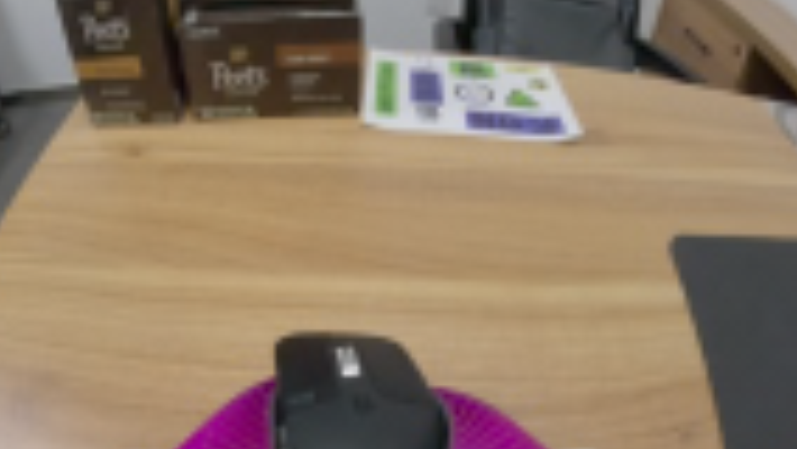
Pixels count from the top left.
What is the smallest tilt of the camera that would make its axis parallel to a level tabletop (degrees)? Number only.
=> 47
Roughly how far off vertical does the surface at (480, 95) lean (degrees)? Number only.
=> 88
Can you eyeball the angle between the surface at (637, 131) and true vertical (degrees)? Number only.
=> 90
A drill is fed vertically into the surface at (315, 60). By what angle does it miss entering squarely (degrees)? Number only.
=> 88
